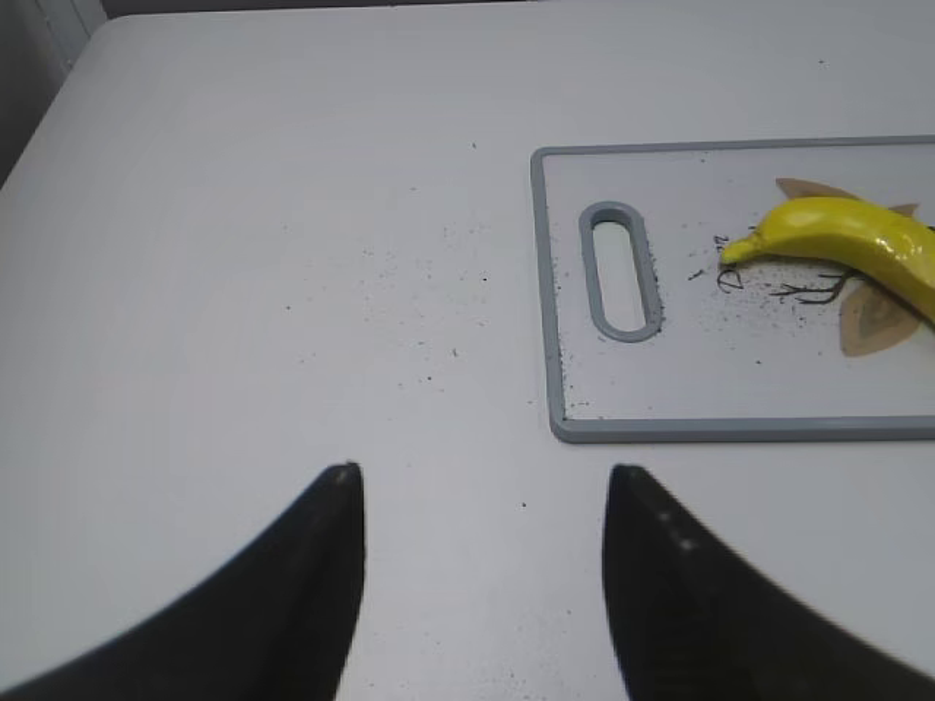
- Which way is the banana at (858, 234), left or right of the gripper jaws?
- Right.
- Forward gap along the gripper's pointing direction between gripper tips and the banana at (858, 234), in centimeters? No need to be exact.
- 29 cm.
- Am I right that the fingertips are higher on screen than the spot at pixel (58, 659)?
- Yes.
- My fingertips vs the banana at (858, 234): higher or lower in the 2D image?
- Lower.
